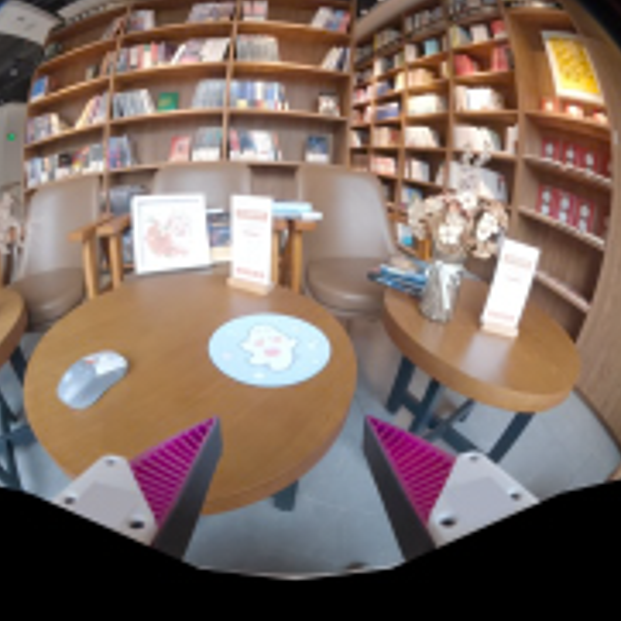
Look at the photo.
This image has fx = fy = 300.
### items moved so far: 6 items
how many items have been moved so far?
6 items have been moved so far.

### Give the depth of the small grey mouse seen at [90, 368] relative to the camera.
32.8 cm

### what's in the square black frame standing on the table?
the frame is white, not black; it holds a reddish picture

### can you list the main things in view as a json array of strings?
["computer mouse", "round mat", "round wooden tables", "framed picture", "standing signs", "vase of dried flowers", "chairs", "bookshelves", "books", "gripper jaws"]

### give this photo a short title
gripper at a cozy book-lined café table

